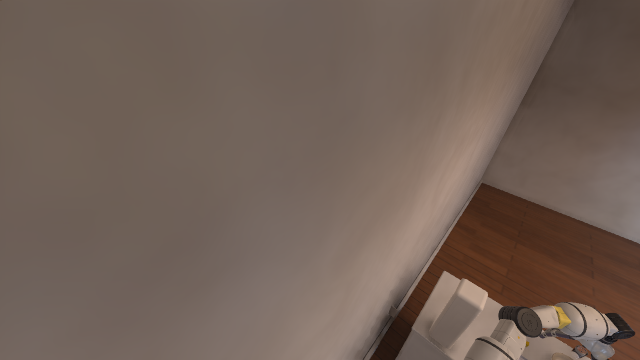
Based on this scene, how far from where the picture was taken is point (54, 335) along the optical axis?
0.177 meters

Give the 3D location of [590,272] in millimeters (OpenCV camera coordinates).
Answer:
(3178, 1087, 2871)

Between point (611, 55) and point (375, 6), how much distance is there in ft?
14.434

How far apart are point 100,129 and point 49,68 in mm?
36

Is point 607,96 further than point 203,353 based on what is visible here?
Yes

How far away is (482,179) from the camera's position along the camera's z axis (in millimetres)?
4176

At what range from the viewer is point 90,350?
0.202 metres

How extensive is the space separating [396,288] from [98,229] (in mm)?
1806

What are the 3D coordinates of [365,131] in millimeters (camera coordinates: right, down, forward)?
(74, -79, 398)

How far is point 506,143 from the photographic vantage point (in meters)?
3.878

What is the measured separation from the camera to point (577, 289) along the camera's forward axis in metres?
2.674

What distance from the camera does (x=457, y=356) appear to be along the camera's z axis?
1.384m

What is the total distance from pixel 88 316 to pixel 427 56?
0.572 meters

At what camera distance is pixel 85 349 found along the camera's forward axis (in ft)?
0.651

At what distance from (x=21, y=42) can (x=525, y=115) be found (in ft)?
15.671

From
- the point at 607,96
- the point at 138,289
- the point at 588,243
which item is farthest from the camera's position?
the point at 588,243

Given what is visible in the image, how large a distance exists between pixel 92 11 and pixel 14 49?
1.49 inches

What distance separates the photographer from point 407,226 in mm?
1021

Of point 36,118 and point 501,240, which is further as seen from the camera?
point 501,240

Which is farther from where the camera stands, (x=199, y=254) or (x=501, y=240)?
(x=501, y=240)

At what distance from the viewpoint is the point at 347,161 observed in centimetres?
39.5

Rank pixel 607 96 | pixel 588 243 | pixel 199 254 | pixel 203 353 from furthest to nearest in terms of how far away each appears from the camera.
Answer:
1. pixel 588 243
2. pixel 607 96
3. pixel 203 353
4. pixel 199 254

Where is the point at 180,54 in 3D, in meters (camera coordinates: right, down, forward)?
(-0.092, -0.083, 0.162)
